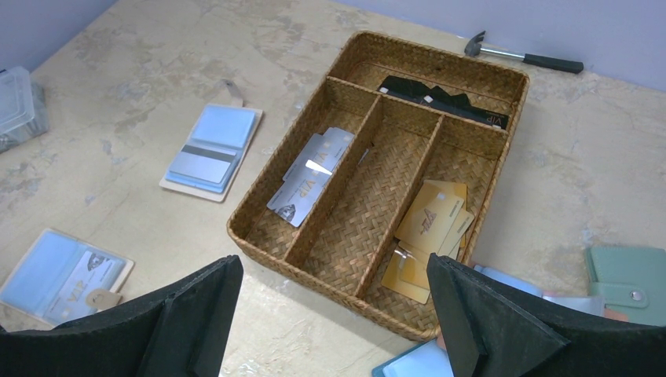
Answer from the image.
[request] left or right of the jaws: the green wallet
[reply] right
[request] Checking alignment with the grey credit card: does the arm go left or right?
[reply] left
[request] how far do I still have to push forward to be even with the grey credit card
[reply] roughly 309 mm
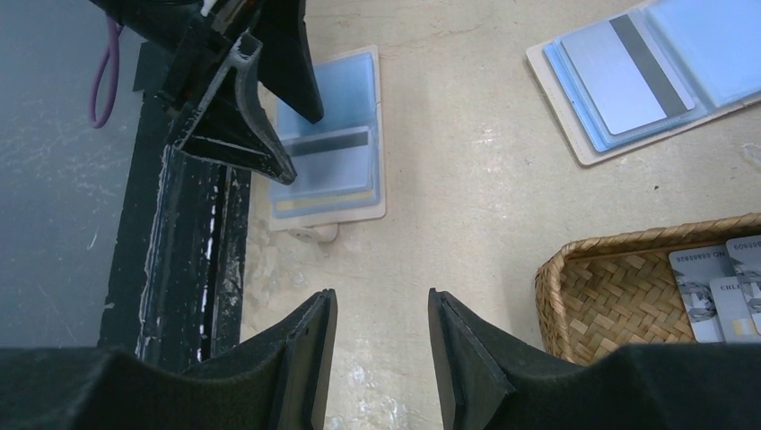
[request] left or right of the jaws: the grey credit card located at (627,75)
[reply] right
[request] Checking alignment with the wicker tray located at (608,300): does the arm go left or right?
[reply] right
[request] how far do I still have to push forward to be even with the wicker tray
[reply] roughly 59 mm
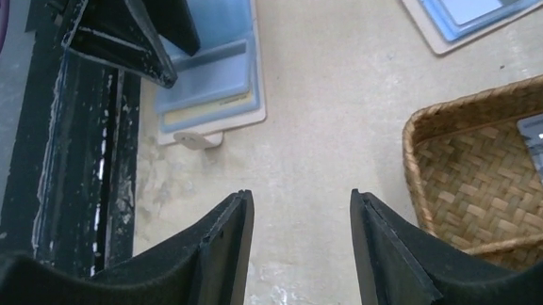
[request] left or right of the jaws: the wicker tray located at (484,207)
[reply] right
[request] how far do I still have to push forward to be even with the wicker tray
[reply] roughly 72 mm
